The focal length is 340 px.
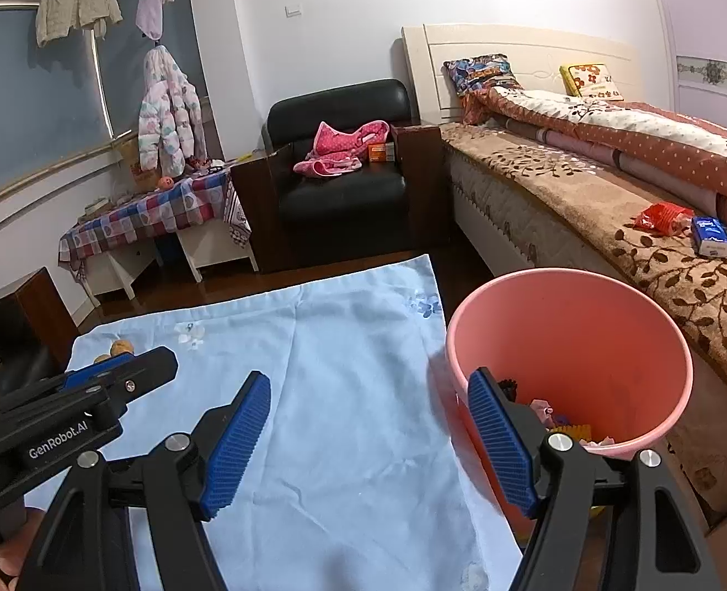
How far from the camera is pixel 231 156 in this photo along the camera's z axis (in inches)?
73.53

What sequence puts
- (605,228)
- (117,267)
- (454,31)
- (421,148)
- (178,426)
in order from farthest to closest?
(117,267), (454,31), (421,148), (605,228), (178,426)

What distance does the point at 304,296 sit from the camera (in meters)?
0.411

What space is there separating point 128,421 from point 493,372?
0.418 metres

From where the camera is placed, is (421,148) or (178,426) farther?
(421,148)

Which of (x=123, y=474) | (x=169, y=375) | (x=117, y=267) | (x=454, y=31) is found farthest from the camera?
(x=117, y=267)

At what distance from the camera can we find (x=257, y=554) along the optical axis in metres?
0.171

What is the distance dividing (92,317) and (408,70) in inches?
97.96

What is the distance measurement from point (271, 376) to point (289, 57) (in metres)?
2.023

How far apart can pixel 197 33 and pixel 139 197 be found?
1070 mm

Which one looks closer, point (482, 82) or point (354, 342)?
point (354, 342)

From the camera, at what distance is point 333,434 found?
25.4cm

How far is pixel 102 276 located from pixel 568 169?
232.5 cm

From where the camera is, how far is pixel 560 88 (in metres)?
1.554

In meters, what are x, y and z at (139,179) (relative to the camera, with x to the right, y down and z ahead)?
(-1.292, -0.657, 1.562)

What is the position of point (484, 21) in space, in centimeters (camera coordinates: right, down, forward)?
(72.3, -165.1, 145.5)

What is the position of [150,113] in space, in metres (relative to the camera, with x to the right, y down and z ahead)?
(-1.116, -0.936, 1.325)

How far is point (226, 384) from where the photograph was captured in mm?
322

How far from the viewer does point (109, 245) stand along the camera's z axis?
4.892 ft

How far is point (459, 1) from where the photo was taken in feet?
4.590

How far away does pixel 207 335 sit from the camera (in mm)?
391

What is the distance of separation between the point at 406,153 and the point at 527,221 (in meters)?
0.719

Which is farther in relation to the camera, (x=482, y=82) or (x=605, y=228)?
(x=482, y=82)
